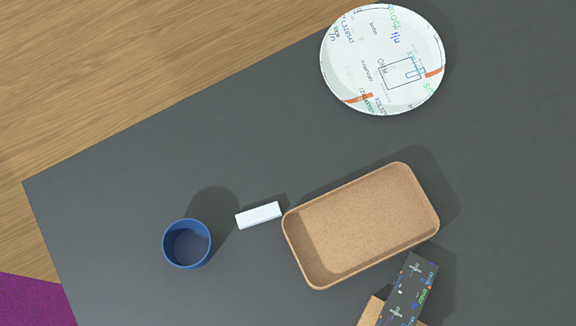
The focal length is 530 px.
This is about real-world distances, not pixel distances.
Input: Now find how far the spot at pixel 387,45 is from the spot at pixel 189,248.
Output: 434 mm
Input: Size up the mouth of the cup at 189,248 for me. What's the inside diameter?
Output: 63 mm
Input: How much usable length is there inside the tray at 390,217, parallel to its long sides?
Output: 196 mm
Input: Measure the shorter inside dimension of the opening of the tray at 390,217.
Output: 112 mm
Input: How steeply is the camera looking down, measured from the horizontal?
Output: 72 deg
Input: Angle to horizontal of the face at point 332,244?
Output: 0 deg
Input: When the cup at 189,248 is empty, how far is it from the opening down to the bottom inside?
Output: 44 mm
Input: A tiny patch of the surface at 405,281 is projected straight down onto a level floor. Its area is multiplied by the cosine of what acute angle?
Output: 16 deg
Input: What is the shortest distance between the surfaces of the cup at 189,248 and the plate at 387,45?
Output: 274 mm
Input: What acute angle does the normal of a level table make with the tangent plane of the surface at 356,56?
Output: 90 deg
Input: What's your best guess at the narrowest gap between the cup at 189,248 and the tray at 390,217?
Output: 96 mm
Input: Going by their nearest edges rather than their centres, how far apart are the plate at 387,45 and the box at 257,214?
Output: 180 mm
